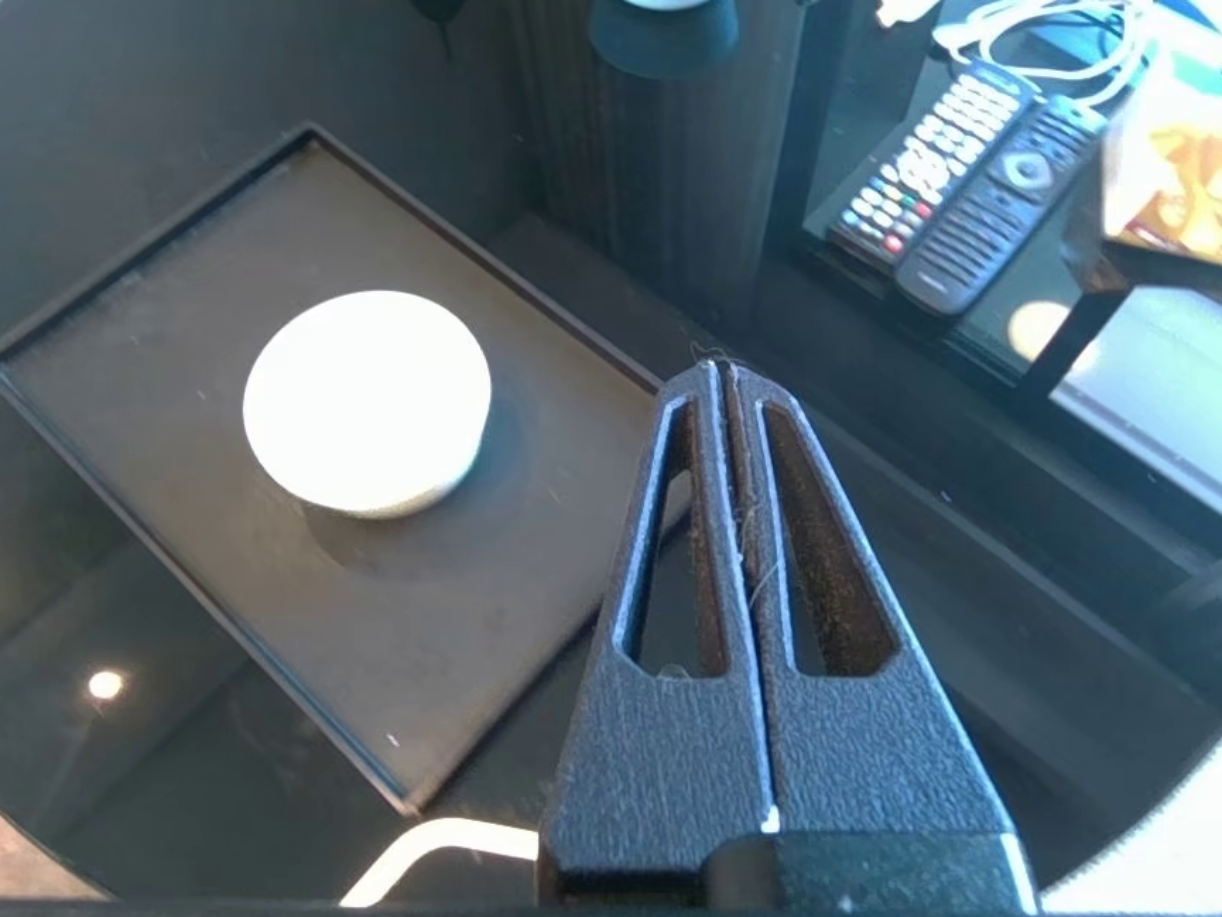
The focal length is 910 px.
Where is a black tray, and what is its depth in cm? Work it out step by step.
Location: (406, 616)
Endpoints: (192, 590), (517, 278)
Apparent size = √((517 − 192)² + (590 − 278)²) = 451 px
Actual size ≈ 24.4 cm
Depth = focal length × actual size / apparent size = 910 × 24.4 / 451 = 49.2 cm
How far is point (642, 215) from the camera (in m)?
0.58
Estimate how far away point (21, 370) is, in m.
0.52
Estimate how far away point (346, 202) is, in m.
0.57
